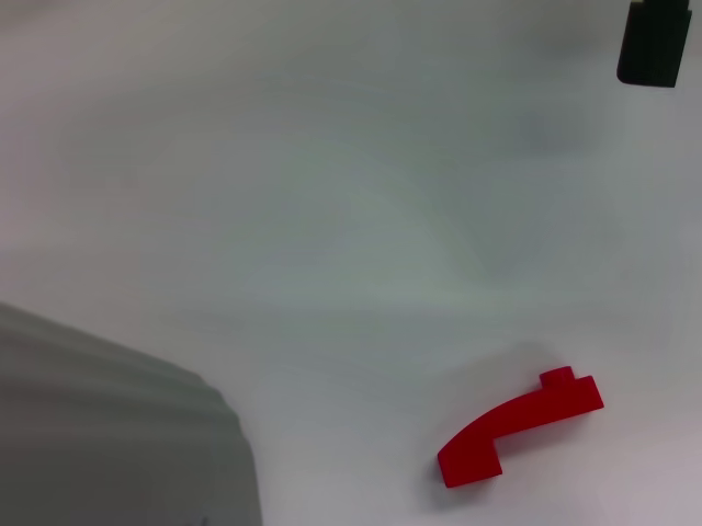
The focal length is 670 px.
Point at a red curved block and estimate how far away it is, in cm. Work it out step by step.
Position in the image: (521, 425)
Edges: (442, 475), (592, 377)
Apparent size = sqrt((592 - 442)^2 + (475 - 377)^2) = 179 px
Real size: about 4.9 cm
Depth = focal length * real size / apparent size = 670 * 4.9 / 179 = 18.3 cm
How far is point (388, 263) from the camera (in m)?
0.21
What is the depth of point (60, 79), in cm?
24.6
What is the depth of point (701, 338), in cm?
19.3
